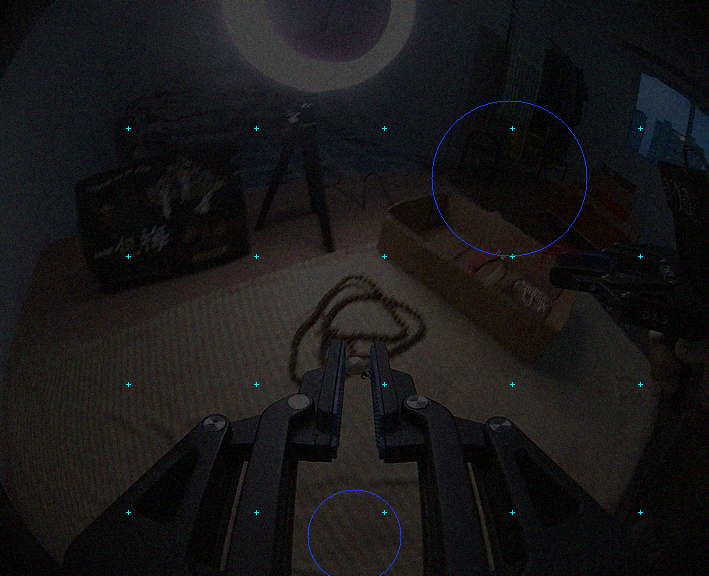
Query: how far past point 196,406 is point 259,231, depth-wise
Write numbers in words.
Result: Twenty-one centimetres
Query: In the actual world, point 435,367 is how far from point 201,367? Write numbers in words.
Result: Twenty-two centimetres
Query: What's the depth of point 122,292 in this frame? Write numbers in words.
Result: Twenty-six centimetres
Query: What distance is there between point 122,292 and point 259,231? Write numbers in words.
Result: Twenty-two centimetres
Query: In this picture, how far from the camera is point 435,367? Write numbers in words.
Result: Twenty-five centimetres
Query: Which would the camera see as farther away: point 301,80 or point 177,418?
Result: Point 301,80
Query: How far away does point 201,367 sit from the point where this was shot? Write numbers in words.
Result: Twenty-one centimetres
